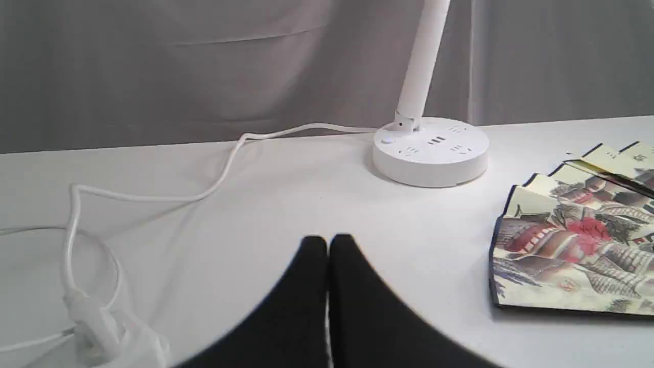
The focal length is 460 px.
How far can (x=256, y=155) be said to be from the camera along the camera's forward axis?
2.130ft

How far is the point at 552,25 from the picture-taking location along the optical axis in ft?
4.123

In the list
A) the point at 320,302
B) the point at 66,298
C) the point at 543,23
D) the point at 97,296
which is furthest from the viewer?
the point at 543,23

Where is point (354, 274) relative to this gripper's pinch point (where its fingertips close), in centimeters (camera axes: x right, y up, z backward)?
(0.5, 0.6, 2.9)

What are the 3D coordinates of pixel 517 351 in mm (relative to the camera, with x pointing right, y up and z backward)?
(141, -140, -334)

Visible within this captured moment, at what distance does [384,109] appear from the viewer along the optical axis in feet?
4.693

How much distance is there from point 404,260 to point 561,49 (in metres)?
1.106

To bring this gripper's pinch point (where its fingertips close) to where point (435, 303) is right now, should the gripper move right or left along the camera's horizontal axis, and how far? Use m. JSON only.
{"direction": "right", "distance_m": 0.091}

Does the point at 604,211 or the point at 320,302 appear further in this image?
the point at 604,211

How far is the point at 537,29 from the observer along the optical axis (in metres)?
1.263

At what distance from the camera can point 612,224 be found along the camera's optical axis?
0.439 meters

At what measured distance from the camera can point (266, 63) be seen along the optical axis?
4.680ft

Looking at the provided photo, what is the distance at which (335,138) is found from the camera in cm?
68.5

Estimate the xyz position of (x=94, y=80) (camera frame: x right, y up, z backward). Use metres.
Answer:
(-0.715, 0.241, -1.461)

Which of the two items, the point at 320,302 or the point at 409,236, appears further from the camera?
the point at 409,236

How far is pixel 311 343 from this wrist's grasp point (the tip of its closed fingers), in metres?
0.055

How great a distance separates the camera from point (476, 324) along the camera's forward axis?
359 mm

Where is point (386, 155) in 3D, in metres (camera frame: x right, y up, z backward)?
(0.078, 0.002, -0.562)

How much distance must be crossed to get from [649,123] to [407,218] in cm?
41.9

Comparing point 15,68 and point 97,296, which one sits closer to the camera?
point 97,296

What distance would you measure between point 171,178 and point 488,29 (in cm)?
100.3

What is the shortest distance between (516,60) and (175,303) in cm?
119.6

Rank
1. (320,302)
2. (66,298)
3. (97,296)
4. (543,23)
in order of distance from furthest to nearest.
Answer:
1. (543,23)
2. (97,296)
3. (66,298)
4. (320,302)

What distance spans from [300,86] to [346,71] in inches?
5.97

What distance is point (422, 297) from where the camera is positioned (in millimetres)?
387

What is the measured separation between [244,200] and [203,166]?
11.4 centimetres

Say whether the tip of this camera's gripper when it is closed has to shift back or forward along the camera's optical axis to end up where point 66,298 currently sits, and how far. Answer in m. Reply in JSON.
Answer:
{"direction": "forward", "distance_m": 0.201}
